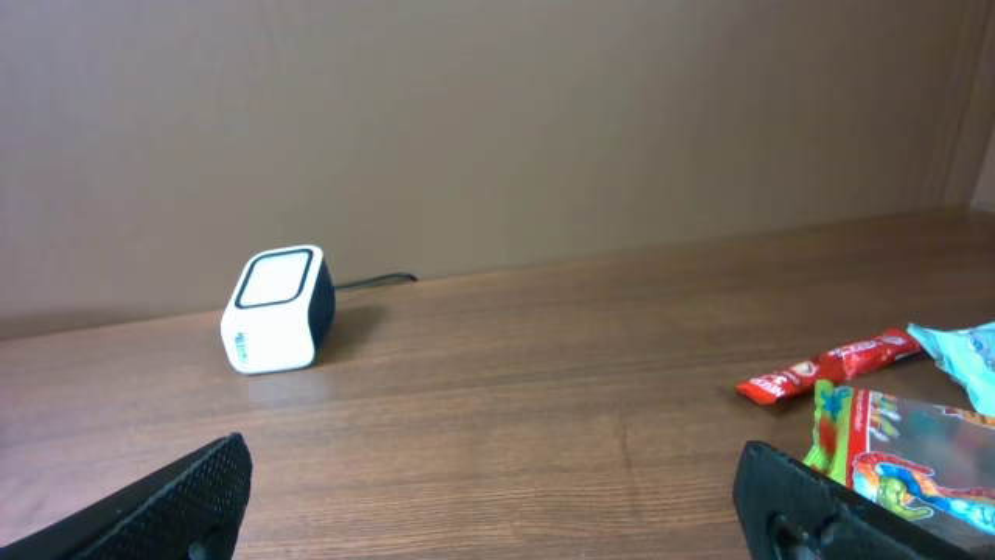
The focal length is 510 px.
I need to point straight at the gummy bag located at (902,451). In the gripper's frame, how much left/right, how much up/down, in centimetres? 21.9 cm right / 12.5 cm down
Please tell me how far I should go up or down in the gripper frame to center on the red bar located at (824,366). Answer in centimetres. 13.9 cm down
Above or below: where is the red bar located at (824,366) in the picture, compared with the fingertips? above
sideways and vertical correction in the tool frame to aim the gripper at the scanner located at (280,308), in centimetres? 20.6 cm left / 15.6 cm down
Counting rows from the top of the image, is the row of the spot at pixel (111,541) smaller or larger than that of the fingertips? larger
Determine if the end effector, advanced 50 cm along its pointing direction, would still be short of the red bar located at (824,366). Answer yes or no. no
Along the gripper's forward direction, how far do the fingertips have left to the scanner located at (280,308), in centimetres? 35.3 cm
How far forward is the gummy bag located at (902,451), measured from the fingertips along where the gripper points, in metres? 0.135 m
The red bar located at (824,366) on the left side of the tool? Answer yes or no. no
